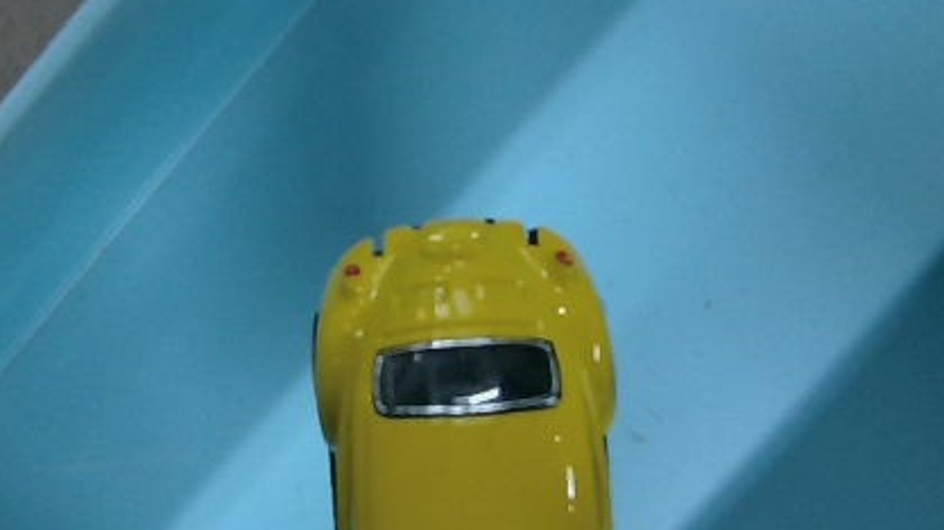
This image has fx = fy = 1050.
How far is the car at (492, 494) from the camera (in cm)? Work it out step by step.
Physical span ~ 4.1 cm
Endpoints: (333, 497), (607, 492)
Span in the image = sqrt((607 - 333)**2 + (497 - 492)**2) = 274 px
Distance = focal length * physical span / span in the image = 1050 * 4.1 / 274 = 15.7 cm
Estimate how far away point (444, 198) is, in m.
0.26
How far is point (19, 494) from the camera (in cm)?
27.6
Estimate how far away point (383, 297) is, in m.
0.16
